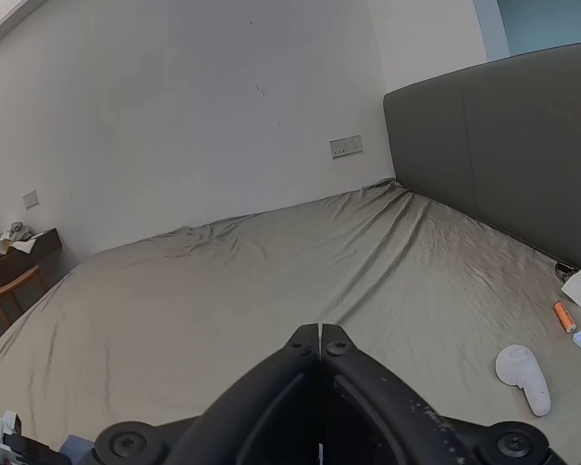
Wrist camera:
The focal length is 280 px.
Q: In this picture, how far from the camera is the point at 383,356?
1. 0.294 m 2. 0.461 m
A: 2. 0.461 m
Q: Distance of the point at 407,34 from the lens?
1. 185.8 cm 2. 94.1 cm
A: 2. 94.1 cm
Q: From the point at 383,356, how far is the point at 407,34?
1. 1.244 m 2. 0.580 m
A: 1. 1.244 m
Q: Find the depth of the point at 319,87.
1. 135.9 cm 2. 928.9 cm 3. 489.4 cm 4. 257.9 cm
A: 1. 135.9 cm
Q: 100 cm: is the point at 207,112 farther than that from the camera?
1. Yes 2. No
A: 1. Yes
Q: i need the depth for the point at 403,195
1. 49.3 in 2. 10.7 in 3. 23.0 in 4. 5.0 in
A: 1. 49.3 in
